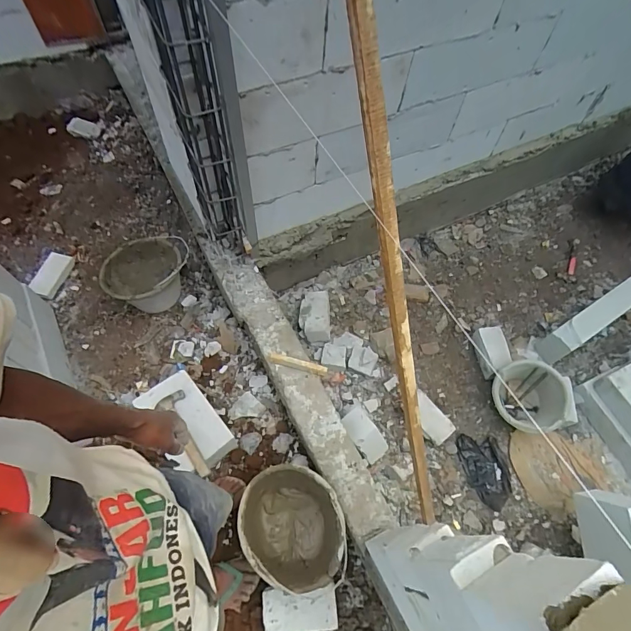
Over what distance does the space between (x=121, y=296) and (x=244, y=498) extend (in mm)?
884

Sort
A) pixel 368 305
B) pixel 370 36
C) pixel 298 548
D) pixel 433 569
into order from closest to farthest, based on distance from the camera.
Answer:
pixel 370 36 → pixel 433 569 → pixel 298 548 → pixel 368 305

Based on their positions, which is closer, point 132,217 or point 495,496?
point 495,496

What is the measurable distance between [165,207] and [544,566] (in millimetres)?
2116

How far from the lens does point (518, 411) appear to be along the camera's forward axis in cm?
158.6

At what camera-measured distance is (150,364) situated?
158.4 cm

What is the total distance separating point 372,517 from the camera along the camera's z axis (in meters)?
1.171

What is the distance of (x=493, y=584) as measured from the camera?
513 mm

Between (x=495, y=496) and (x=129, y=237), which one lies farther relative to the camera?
(x=129, y=237)

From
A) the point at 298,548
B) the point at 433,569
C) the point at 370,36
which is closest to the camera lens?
the point at 370,36

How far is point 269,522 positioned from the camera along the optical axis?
3.992 feet

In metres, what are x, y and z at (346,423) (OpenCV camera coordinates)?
(0.111, 0.389, 1.431)

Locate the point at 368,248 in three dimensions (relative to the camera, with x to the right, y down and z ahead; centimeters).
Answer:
(23.7, -30.2, 178.4)

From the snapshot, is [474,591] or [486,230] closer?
[474,591]

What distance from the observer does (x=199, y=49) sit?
1.040 meters

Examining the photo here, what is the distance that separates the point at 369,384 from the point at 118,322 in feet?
3.591

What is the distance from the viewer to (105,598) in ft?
1.009

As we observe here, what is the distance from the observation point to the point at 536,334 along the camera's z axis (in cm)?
178.5

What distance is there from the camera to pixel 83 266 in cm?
183.7

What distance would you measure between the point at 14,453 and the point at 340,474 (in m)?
1.077

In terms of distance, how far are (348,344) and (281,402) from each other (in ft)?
1.431

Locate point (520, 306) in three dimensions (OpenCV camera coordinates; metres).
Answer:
(0.960, -0.043, 1.862)

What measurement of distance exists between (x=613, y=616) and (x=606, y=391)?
1416 mm
